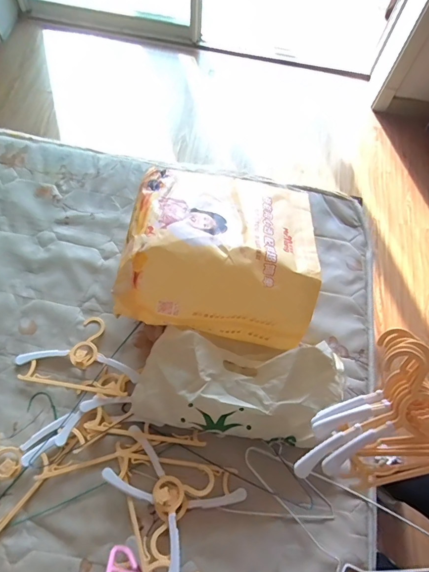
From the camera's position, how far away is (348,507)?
71.8 cm

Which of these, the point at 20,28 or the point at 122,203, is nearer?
the point at 122,203

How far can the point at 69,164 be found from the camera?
3.312 ft

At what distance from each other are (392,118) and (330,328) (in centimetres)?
133.6

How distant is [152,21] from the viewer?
1.799 meters

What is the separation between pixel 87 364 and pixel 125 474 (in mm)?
228

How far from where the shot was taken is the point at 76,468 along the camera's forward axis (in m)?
0.717

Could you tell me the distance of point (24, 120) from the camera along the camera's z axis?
171.6 centimetres

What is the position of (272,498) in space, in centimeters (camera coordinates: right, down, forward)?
(10.9, 39.7, 71.4)

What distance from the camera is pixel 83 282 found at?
0.883 meters

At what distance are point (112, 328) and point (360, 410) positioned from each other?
538 millimetres

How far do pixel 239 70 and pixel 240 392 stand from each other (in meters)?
1.624

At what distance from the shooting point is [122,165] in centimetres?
101.8

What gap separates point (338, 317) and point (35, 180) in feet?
2.706

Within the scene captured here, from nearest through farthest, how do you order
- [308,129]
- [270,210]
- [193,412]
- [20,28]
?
[193,412], [270,210], [308,129], [20,28]

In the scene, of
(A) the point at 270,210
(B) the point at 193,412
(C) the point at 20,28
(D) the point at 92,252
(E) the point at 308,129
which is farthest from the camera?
(C) the point at 20,28

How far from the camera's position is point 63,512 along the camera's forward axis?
69.2 centimetres

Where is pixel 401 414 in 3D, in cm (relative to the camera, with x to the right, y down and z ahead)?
(24.0, 16.5, 49.2)

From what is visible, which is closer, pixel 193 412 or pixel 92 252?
pixel 193 412

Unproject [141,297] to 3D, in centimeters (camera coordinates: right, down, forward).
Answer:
(-13.7, 2.1, 71.6)

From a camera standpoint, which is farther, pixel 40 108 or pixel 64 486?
pixel 40 108

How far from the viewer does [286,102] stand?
172.7 centimetres

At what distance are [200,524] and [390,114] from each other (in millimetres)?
1816
